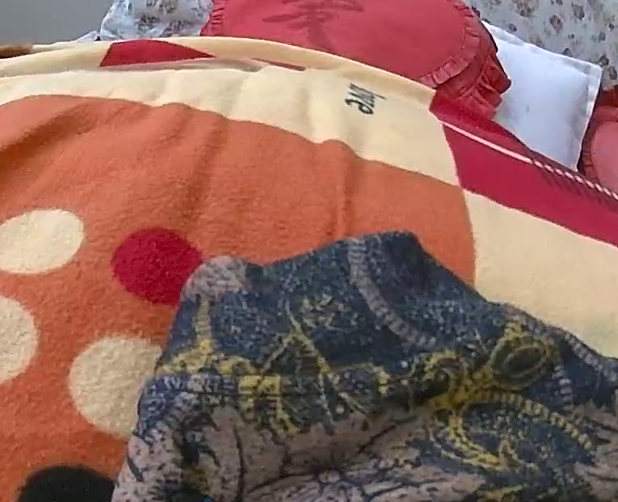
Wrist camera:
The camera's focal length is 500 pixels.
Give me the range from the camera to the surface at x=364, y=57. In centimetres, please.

57.0

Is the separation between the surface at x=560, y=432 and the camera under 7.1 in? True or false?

True.

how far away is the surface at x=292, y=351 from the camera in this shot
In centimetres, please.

11.8

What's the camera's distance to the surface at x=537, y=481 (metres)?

0.109

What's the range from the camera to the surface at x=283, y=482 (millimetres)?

108

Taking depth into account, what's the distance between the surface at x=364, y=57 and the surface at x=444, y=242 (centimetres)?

45.2

